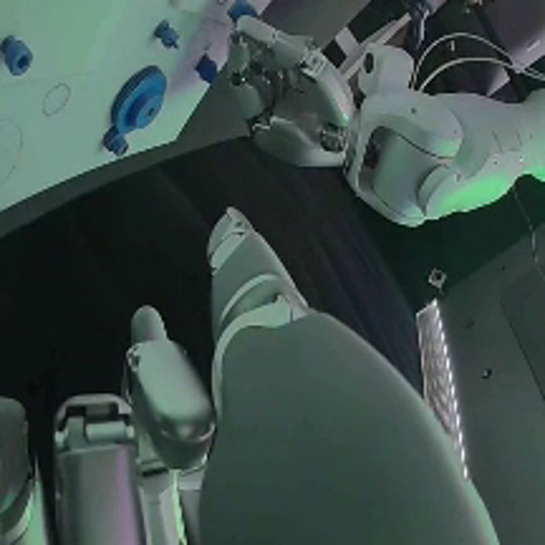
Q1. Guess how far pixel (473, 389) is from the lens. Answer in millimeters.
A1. 1821 millimeters.

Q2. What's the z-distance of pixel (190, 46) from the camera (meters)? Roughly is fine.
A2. 0.32 meters.

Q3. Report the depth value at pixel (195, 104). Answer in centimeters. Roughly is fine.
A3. 44 centimeters.

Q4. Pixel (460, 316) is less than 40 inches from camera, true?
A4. No.

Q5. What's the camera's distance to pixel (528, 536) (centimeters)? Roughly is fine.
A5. 97 centimeters.

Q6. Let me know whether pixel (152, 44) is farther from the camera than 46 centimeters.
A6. No.

